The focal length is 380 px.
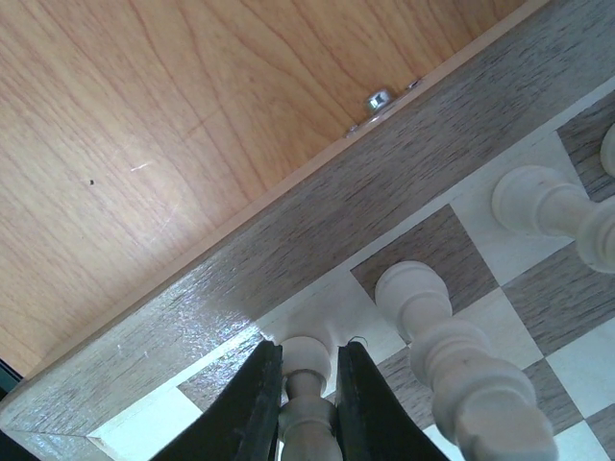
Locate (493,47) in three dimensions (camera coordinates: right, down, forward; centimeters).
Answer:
(4.3, -4.2, 8.6)

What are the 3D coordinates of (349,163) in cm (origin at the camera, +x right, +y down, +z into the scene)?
(1.0, -1.6, 9.2)

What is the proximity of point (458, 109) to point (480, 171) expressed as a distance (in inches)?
0.66

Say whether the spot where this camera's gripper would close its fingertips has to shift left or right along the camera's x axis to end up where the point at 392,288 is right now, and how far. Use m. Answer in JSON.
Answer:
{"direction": "right", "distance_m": 0.020}

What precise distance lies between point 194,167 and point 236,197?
0.015 metres

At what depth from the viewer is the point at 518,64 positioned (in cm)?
8.6

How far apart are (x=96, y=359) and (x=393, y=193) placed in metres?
0.093

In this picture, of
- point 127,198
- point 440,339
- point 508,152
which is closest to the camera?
point 440,339

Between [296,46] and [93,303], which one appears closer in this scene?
[296,46]

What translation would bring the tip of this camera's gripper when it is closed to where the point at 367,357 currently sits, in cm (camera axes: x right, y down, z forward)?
(1.2, -0.6, -1.4)

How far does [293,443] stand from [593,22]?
112 millimetres

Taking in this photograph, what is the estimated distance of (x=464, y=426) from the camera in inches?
2.14

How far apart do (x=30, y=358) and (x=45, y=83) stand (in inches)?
3.71

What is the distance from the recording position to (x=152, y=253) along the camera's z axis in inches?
4.80

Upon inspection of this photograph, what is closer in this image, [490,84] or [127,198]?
[490,84]

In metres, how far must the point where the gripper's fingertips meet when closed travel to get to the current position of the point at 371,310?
0.022

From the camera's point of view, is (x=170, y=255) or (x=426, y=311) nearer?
(x=426, y=311)

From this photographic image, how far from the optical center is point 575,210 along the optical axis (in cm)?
7.2

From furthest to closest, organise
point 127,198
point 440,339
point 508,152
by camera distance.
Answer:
point 127,198, point 508,152, point 440,339

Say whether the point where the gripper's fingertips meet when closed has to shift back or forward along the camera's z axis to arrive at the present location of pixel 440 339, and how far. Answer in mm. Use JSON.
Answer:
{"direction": "back", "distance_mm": 26}

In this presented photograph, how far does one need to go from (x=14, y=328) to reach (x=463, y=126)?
155 millimetres

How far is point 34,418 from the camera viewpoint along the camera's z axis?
110 millimetres

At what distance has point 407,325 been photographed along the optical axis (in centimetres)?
8.6

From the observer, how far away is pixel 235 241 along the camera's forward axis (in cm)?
9.7

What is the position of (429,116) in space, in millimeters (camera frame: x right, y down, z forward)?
(29, -27, 89)

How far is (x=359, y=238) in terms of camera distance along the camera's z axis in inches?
3.84

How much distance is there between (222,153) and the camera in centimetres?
11.3
